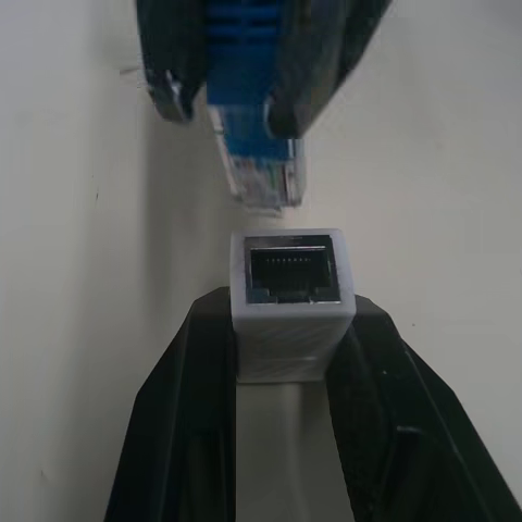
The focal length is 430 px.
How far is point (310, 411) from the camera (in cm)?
9.1
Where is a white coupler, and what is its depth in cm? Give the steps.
Position in the image: (287, 299)
Opposite edges: (232, 308), (354, 301)
Apparent size = sqrt((354 - 232)^2 + (308 - 301)^2) = 122 px
Physical size: about 2.0 cm
Distance from the camera = focal length * physical size / apparent size = 430 * 2.0 / 122 = 7.0 cm
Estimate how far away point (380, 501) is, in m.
0.064
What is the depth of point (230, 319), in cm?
7.8
